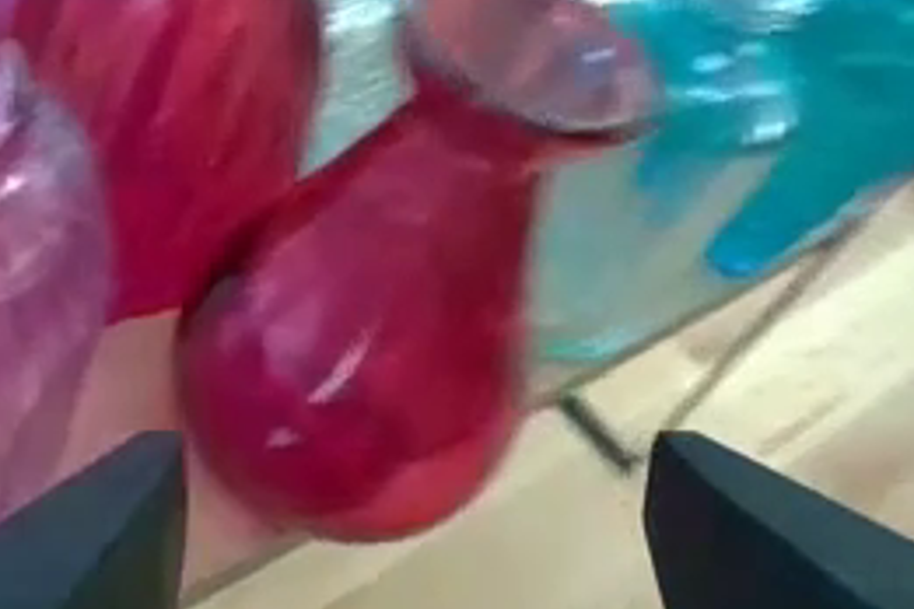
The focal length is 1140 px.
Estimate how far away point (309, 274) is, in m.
0.192
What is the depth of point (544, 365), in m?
0.273
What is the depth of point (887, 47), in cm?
27.0
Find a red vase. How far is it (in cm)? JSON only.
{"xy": [348, 365], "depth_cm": 19.4}
